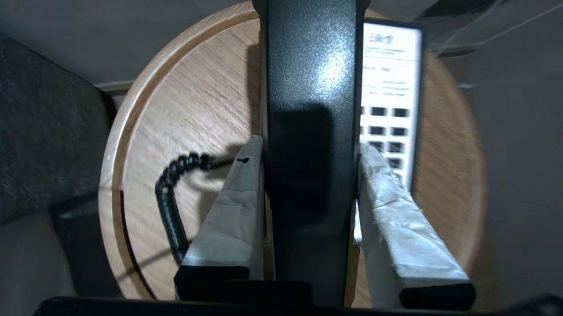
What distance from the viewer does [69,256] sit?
1.689 feet

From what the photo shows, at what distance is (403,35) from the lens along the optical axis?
26.5 cm

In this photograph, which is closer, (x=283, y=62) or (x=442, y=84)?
(x=283, y=62)

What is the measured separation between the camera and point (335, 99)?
0.12m

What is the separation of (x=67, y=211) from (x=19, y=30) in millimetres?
290

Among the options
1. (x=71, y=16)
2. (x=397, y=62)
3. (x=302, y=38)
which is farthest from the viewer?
(x=71, y=16)

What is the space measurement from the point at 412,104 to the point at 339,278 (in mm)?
200

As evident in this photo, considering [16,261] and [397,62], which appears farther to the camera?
[16,261]

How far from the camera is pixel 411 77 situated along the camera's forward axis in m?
0.27

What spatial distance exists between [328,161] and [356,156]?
0.01 metres

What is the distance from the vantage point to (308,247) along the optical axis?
0.13 m

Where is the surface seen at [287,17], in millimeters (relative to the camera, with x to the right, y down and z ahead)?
(2, -58, 112)

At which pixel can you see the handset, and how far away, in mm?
[310,109], 120 mm

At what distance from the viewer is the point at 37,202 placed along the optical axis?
0.40 m

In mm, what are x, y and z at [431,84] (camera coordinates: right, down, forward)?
(167, -89, 321)

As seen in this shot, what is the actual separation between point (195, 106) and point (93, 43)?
316 mm

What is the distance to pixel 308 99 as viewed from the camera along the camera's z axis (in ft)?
0.39

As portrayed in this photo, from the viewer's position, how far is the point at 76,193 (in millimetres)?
512
